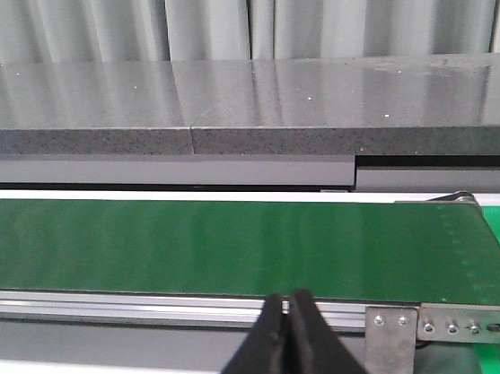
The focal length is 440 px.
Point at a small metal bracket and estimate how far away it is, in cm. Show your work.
Location: (390, 325)
Endpoints: (366, 346), (415, 346)
Size in pixels = 415 - 366 = 49 px
Real size ≈ 3.2 cm
Depth = focal length × real size / size in pixels = 440 × 3.2 / 49 = 28.7 cm
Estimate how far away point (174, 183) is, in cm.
63.4
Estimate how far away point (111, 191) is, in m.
0.647
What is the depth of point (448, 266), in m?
0.326
